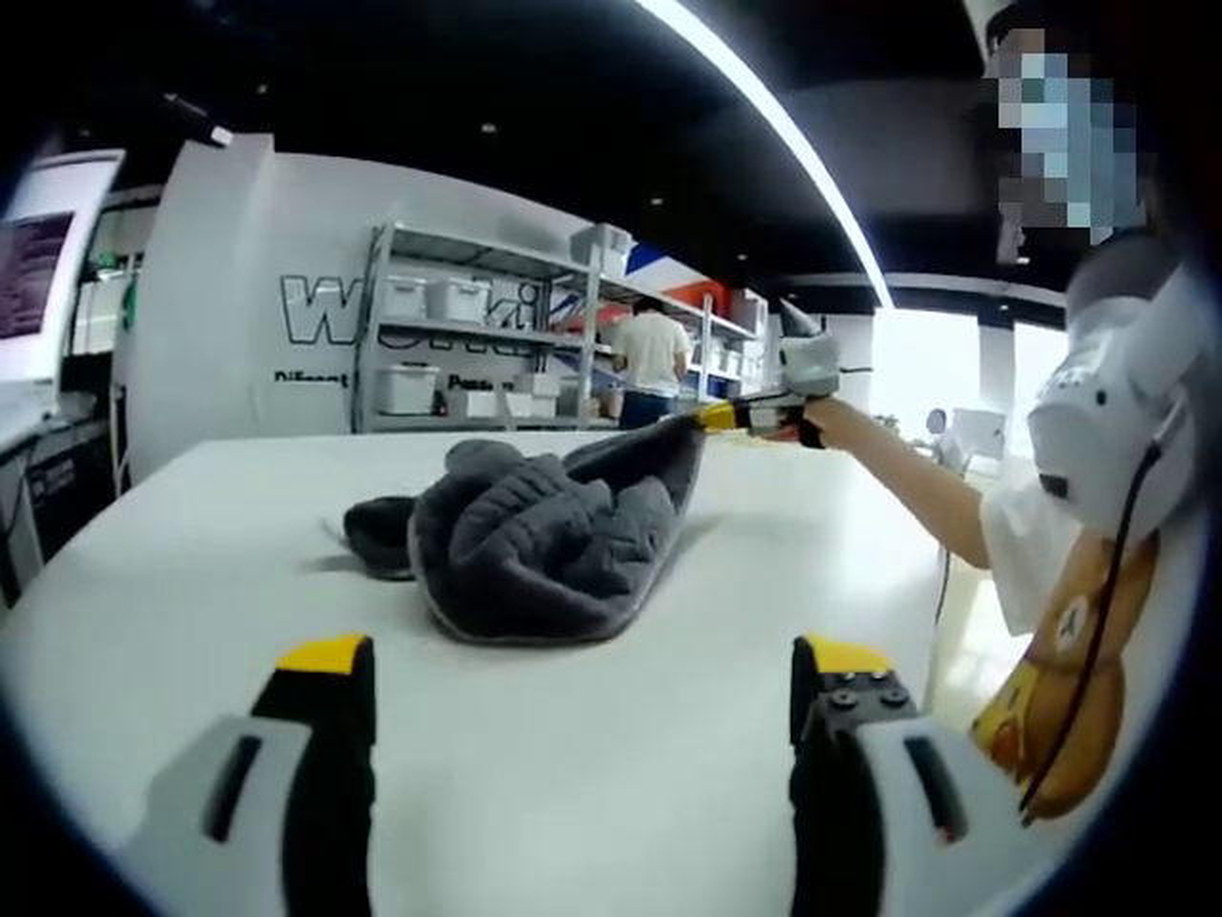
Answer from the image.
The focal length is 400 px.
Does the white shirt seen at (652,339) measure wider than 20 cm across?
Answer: Yes
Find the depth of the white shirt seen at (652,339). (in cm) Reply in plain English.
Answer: The distance from the camera to the white shirt seen at (652,339) is 253.1 cm.
